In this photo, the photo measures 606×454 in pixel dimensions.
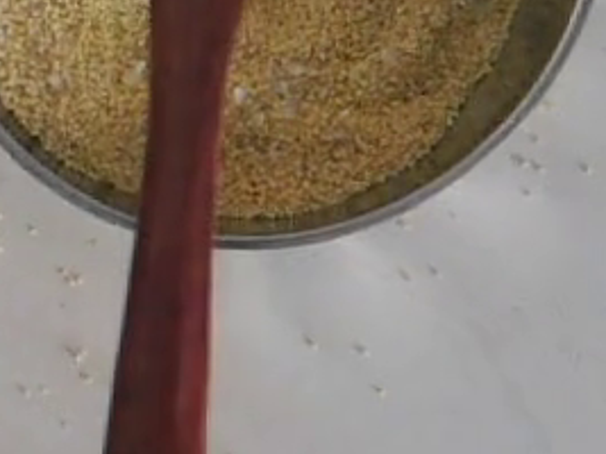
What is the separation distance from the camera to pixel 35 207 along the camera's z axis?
0.288 meters

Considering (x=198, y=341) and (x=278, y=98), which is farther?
(x=278, y=98)

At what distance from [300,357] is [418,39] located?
0.085 meters

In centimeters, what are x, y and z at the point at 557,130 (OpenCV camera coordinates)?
(6.3, -2.4, 29.6)

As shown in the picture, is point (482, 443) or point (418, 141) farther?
point (482, 443)

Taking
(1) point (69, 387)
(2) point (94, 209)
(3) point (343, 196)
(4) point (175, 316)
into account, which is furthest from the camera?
(1) point (69, 387)

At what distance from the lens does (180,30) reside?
114mm

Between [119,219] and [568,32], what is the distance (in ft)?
0.313

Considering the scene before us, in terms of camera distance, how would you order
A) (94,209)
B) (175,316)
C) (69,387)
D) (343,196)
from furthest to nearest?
1. (69,387)
2. (343,196)
3. (94,209)
4. (175,316)

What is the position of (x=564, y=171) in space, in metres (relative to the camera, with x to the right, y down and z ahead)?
(0.065, -0.013, 0.296)

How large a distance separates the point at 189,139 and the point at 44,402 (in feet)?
0.627

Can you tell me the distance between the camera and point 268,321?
28.9 cm

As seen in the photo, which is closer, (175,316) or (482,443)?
(175,316)

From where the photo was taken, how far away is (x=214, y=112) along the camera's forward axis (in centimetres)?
11.3

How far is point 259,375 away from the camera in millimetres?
288

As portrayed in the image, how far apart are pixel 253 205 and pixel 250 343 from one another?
5.1 cm

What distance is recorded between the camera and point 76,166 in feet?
0.798

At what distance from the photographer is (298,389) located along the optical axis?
0.289 meters

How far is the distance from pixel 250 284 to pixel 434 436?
0.061m

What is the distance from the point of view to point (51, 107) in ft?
0.789

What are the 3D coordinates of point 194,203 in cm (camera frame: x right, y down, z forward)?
(-1.1, -0.2, 10.9)

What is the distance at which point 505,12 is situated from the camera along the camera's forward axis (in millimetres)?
258

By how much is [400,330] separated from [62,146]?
10.2 cm
